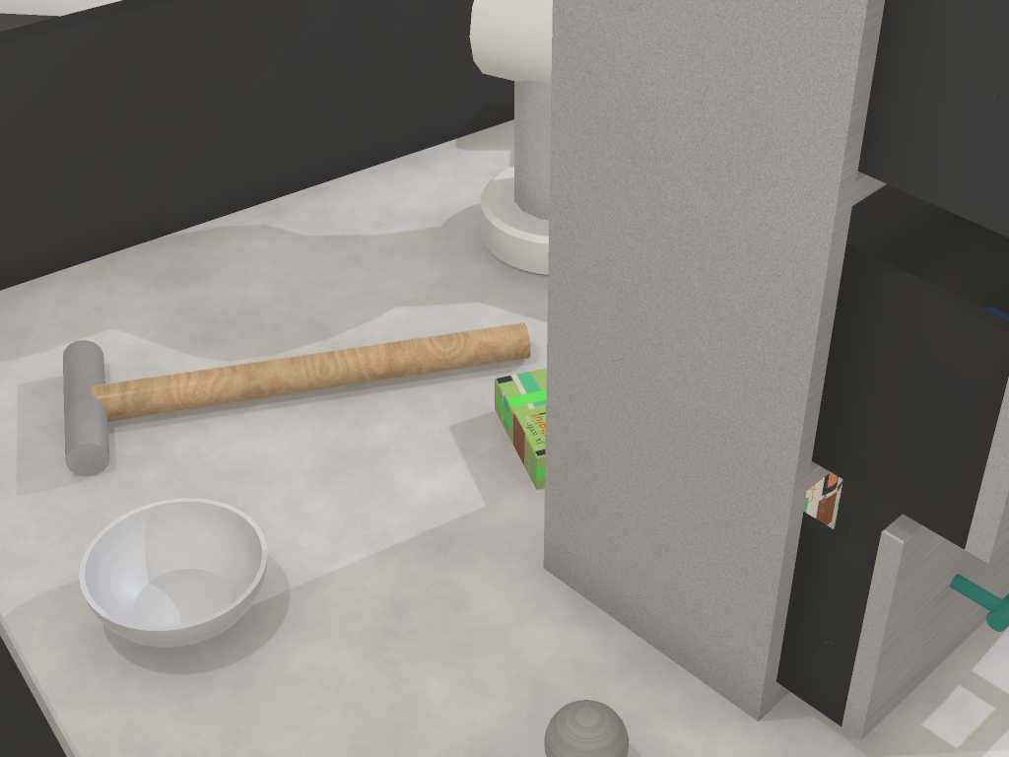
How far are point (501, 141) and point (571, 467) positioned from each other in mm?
526

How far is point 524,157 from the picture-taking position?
43.98 inches

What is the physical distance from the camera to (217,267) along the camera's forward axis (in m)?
1.153

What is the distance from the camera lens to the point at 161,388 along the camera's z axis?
3.286 ft

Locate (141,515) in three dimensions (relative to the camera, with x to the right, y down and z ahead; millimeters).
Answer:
(-211, 79, 891)

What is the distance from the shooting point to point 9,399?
1031 mm

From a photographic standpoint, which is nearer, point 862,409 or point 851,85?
point 851,85

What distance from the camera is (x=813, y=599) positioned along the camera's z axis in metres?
0.768

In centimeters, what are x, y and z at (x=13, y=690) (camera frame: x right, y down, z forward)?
(-43.0, 27.3, 134.6)

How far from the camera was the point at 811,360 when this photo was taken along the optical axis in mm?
666

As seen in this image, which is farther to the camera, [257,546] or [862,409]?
[257,546]

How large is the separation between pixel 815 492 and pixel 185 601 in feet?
1.191

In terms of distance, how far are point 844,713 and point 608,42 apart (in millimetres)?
362

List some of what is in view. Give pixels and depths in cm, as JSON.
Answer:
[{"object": "bowl", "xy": [174, 571], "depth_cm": 89.9}]

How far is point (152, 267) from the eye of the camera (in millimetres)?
1153

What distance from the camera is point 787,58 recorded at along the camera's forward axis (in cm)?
60.1

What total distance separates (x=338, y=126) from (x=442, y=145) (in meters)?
0.105

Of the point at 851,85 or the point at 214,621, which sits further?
the point at 214,621
